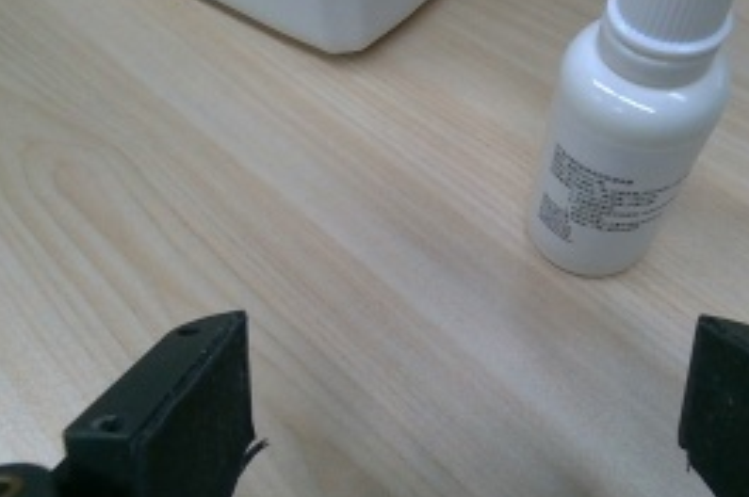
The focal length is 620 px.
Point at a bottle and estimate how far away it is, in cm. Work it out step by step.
Pixel: (645, 77)
Endpoints: (557, 95), (712, 131)
Apparent size = sqrt((712 - 557)^2 + (131 - 95)^2) = 159 px
Physical size: about 2.8 cm
Distance = focal length * physical size / apparent size = 620 * 2.8 / 159 = 10.9 cm
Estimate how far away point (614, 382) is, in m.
0.136
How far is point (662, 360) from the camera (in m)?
0.139
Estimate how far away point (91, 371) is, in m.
0.140
